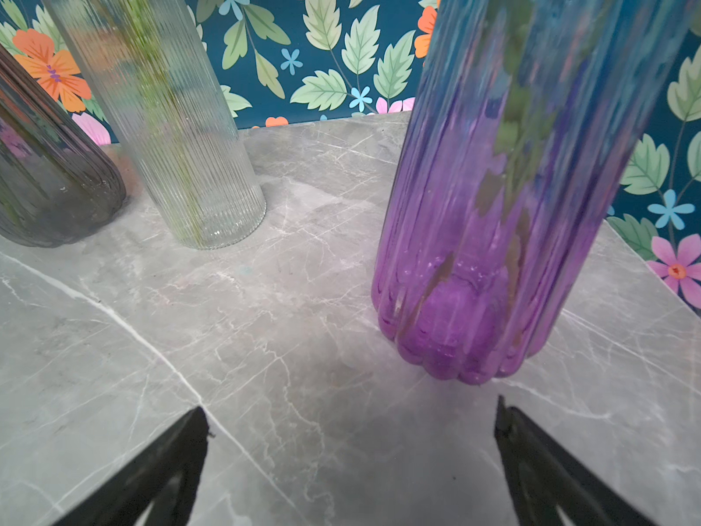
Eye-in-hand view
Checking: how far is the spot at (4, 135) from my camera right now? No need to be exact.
21 cm
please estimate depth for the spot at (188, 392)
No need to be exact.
18 cm
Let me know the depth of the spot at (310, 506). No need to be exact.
15 cm
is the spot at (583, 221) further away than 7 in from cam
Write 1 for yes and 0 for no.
0
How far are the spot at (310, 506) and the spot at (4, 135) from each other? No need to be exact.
31 cm
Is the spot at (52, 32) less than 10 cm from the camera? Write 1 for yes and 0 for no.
0
